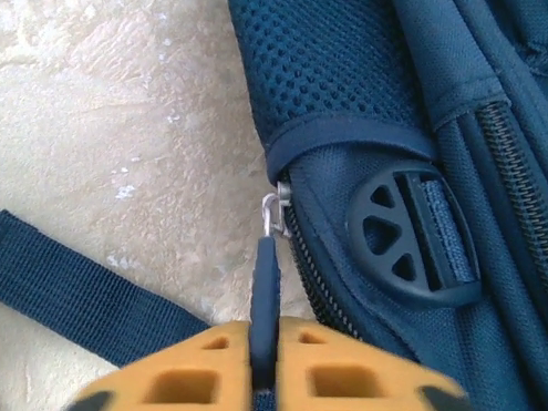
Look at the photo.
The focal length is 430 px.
farther target (the point at column 526, row 276, the point at column 187, row 135): the point at column 187, row 135
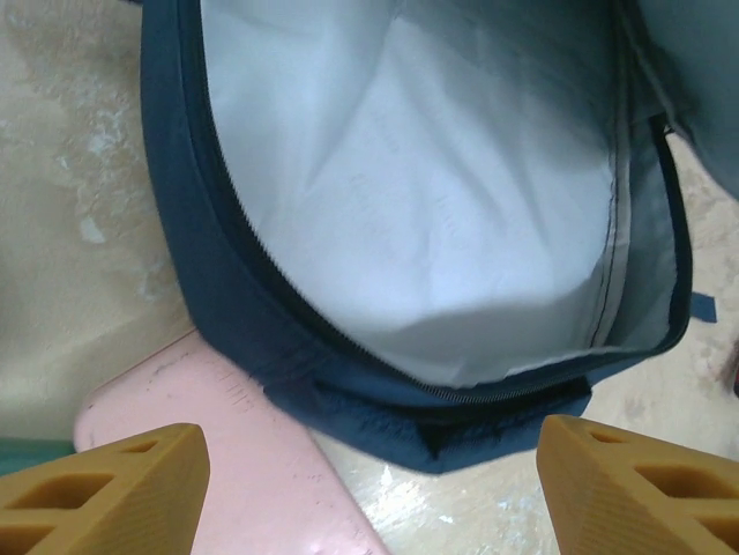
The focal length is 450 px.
farther target (the point at column 684, row 394, the point at column 188, row 453): the point at column 684, row 394
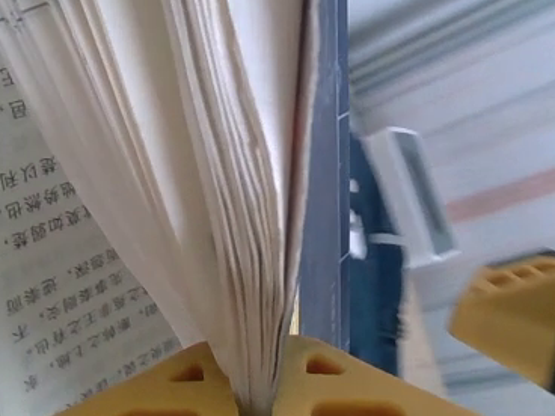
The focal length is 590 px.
farther target (the point at column 516, row 324, the point at column 266, row 278): the point at column 516, row 324
